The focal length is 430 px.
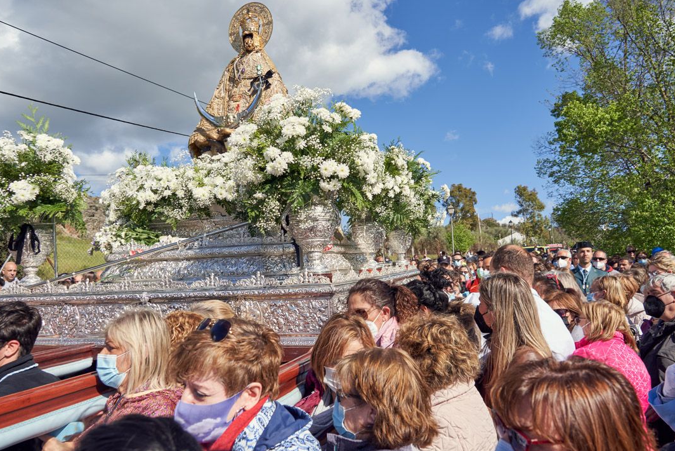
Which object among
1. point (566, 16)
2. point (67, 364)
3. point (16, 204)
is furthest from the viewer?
point (566, 16)

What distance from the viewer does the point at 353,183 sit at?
4.71m

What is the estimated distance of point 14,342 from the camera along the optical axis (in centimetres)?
262

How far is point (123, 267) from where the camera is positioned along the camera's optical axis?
6.04 meters

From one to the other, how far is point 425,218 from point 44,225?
18.3 ft

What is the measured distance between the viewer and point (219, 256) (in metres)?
5.58

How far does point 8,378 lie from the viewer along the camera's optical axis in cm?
238

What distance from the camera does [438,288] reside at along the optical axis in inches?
177

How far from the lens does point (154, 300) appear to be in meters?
4.53

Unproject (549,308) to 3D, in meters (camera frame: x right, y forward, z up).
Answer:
(1.34, 2.71, -0.52)

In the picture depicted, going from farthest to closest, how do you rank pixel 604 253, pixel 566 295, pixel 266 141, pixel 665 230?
1. pixel 665 230
2. pixel 604 253
3. pixel 266 141
4. pixel 566 295

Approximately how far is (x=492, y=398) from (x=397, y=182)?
4223 mm

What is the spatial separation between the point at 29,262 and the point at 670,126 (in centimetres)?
1503

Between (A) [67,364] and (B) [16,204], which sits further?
(B) [16,204]

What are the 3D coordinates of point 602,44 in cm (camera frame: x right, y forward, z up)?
(921, 1499, 627)

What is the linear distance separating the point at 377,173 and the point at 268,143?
125 cm

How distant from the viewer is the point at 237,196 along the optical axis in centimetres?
507

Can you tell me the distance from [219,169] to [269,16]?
4.11 meters

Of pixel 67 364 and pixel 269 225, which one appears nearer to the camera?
pixel 67 364

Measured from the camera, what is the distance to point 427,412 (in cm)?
169

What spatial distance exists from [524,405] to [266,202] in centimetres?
360

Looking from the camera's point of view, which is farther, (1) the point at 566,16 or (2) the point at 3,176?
(1) the point at 566,16

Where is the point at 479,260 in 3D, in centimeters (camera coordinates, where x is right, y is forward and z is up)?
(341, 1032, -83)
